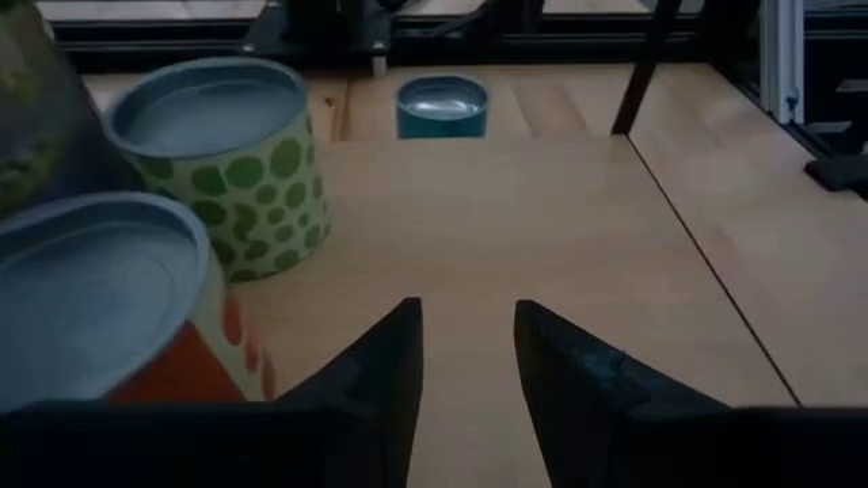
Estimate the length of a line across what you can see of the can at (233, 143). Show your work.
Physical size ≈ 8.3 cm
Edges: (170, 66), (317, 246)
Size in the image = √((317 − 170)² + (246 − 66)²) = 232 px
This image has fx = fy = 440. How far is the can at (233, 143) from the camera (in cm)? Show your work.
Distance = focal length × physical size ÷ size in the image = 440 × 8.3 ÷ 232 = 15.7 cm
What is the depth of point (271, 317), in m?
0.155
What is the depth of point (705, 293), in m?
0.166
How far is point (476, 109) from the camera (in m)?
0.289
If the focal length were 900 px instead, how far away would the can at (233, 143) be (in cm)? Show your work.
Distance = focal length × physical size ÷ size in the image = 900 × 8.3 ÷ 232 = 32.2 cm
